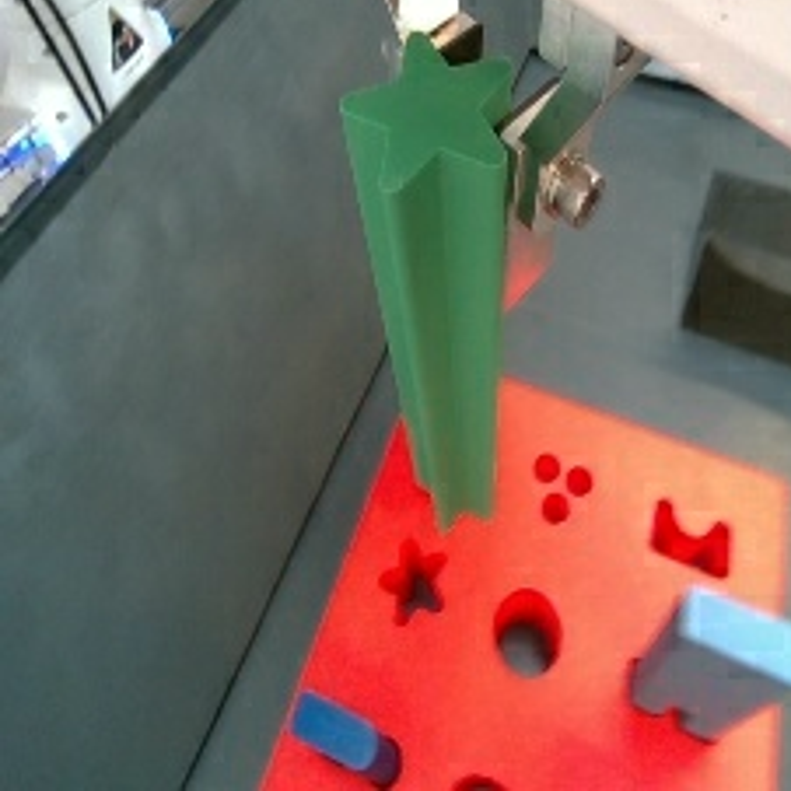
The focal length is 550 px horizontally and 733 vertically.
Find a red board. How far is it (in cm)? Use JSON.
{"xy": [568, 551], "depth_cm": 31.1}
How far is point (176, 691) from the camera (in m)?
0.321
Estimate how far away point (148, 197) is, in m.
0.342
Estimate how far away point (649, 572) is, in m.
0.301
